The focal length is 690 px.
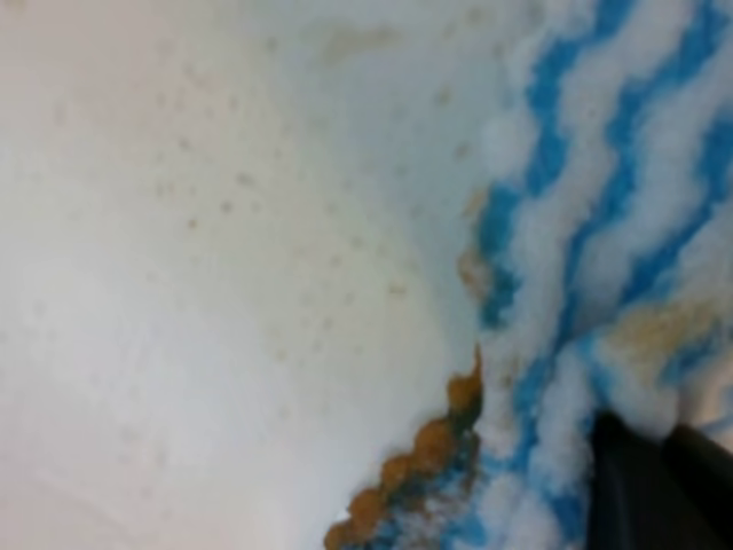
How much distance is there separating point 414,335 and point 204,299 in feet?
0.124

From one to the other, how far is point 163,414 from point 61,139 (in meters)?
0.054

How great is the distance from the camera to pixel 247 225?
0.117 m

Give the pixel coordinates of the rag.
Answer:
(596, 229)

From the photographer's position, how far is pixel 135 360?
0.434 feet

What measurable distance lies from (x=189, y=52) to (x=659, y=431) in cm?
9.6

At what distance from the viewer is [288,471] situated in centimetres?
13.5

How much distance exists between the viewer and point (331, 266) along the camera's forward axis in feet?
0.383

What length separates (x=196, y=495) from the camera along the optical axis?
14.2cm

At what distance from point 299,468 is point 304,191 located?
0.178 ft

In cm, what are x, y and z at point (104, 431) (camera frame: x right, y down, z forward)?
(-5.0, 2.7, 14.1)

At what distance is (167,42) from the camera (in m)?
0.109

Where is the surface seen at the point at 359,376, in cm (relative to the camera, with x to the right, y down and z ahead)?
(0.1, 1.4, 12.3)

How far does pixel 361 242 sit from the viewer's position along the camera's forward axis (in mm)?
114

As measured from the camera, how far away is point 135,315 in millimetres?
128
